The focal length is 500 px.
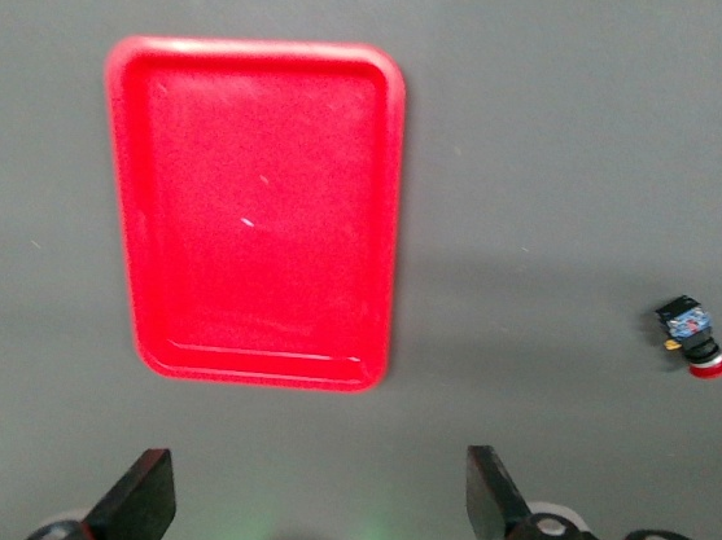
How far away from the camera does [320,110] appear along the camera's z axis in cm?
46.9

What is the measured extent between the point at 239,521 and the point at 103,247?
0.376m

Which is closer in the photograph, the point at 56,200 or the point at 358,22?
the point at 358,22

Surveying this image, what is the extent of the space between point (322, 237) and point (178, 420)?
287 mm

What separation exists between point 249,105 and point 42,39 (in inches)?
7.96

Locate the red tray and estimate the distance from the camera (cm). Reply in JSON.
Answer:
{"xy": [258, 215], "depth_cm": 50.2}

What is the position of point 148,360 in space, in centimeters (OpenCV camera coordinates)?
(-22.9, 9.8, 53.2)

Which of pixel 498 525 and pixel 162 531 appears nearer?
pixel 498 525

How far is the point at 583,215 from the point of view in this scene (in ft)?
1.584

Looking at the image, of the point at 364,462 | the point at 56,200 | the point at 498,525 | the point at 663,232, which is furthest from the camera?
the point at 364,462

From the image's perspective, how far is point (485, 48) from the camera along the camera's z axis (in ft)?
1.464

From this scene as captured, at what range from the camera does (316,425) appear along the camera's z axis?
0.571 metres

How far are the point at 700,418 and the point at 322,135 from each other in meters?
0.499

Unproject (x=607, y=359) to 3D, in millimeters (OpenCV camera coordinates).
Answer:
(258, 94, 524)

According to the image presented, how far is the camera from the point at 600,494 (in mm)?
573

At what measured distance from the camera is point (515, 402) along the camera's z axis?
54.5 centimetres

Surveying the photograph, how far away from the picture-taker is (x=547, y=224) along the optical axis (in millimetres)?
488

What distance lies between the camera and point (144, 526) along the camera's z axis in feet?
0.415
